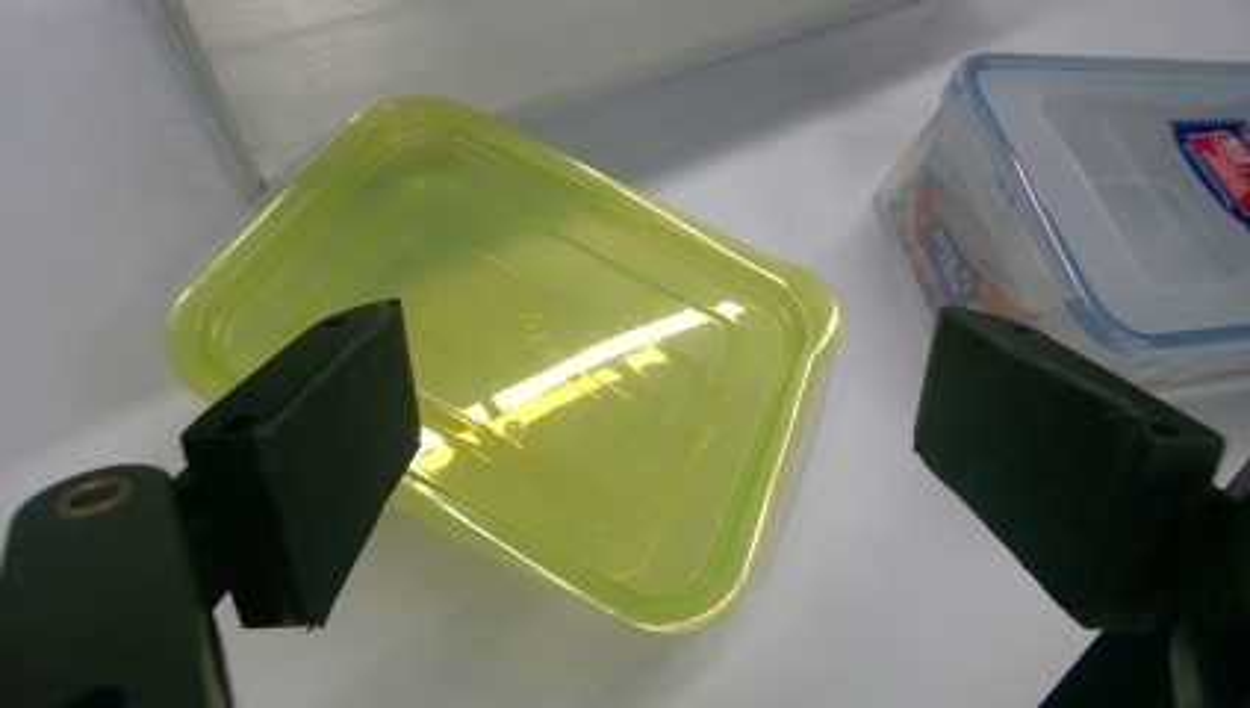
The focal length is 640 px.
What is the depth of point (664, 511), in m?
0.202
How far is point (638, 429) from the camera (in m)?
0.212
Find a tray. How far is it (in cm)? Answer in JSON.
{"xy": [517, 340], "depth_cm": 21.8}
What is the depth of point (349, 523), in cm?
8.2
